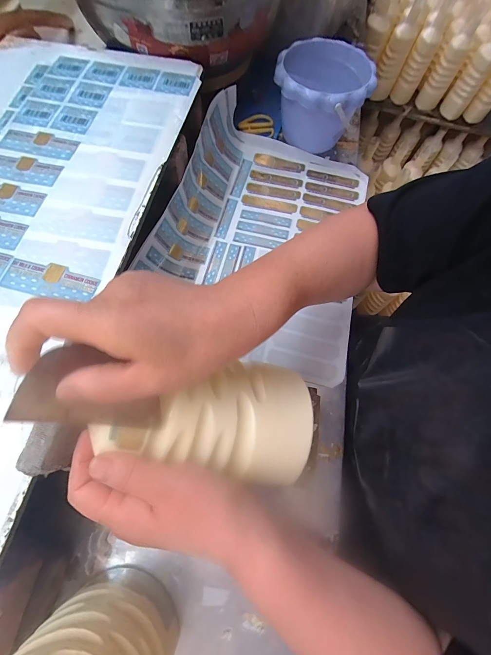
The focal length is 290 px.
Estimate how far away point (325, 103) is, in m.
0.447
